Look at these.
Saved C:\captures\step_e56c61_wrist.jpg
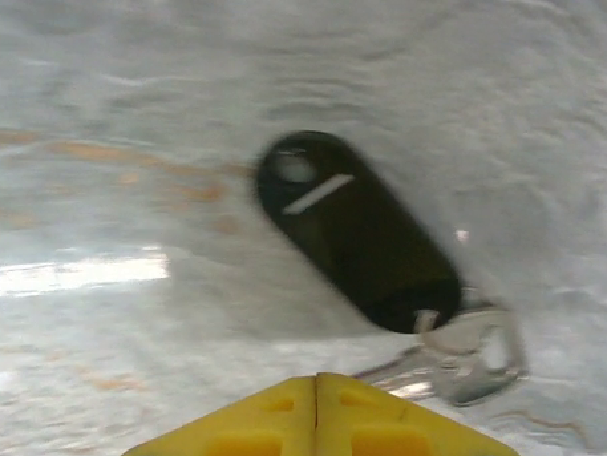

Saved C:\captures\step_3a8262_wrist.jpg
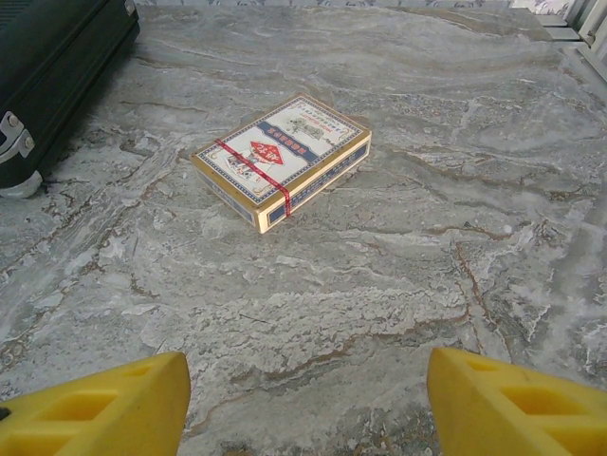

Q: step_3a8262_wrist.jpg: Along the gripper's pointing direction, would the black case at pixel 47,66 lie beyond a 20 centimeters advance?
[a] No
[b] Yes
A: a
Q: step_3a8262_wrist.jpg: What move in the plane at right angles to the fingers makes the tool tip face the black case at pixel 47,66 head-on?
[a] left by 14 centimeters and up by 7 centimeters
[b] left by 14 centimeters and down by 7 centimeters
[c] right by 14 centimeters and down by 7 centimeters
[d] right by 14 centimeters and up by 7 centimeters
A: a
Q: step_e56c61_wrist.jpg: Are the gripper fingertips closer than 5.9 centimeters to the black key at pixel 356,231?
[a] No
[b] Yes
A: b
